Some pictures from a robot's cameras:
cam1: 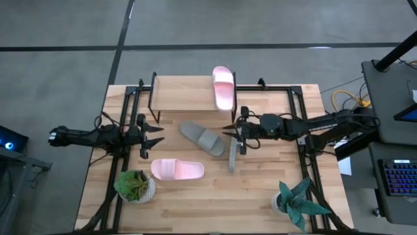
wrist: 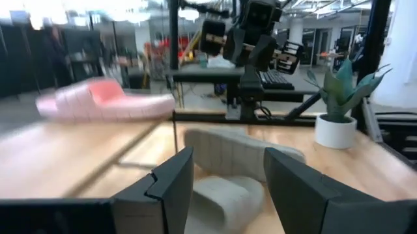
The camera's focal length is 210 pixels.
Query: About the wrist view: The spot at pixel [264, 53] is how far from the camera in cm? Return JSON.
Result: {"estimate_cm": 34.9}
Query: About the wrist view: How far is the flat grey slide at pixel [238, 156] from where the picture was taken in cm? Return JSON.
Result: {"estimate_cm": 44.0}
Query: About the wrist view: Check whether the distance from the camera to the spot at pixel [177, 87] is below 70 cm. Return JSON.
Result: {"estimate": false}
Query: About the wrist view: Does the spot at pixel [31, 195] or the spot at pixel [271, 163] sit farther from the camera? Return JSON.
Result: {"estimate": "spot at pixel [31, 195]"}
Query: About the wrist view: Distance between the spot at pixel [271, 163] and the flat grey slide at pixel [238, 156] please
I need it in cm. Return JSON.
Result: {"estimate_cm": 35.2}
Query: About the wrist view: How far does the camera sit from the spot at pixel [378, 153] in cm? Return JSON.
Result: {"estimate_cm": 56.6}
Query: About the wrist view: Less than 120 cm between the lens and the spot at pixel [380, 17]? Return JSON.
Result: {"estimate": true}
